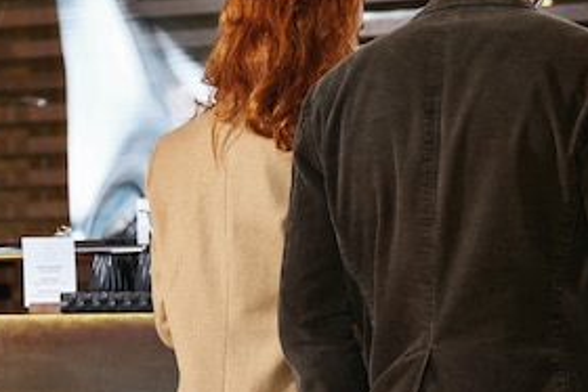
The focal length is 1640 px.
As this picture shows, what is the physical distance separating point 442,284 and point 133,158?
2051mm

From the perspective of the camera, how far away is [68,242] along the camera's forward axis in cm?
354

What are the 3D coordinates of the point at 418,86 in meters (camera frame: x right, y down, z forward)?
(0.15, -0.13, 1.95)

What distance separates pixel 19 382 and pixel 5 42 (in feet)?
3.73

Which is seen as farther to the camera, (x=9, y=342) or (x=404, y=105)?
(x=9, y=342)

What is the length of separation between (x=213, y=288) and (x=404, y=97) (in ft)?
1.75

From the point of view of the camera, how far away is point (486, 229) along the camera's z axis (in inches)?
74.3

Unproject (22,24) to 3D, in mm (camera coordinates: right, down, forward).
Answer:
(-687, -435, 4130)

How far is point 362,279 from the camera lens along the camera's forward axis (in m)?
2.03

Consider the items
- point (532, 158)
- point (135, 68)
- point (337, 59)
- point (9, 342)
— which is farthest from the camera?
point (135, 68)

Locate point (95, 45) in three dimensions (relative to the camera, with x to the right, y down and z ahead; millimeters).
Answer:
(-486, -370, 4005)

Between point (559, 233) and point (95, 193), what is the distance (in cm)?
215

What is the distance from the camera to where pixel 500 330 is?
1.88m

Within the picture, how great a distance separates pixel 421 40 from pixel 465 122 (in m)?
0.13

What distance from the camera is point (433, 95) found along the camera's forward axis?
6.37ft

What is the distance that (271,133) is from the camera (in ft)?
7.66

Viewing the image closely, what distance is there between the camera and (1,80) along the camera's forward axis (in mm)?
4150

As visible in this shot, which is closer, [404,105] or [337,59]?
[404,105]

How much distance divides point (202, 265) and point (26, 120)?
6.08 ft

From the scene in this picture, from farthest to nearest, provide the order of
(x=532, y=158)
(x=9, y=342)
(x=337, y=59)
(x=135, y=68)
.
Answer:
(x=135, y=68) → (x=9, y=342) → (x=337, y=59) → (x=532, y=158)

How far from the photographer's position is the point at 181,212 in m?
2.39

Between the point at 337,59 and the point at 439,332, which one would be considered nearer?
the point at 439,332

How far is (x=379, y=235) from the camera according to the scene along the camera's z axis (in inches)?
78.0
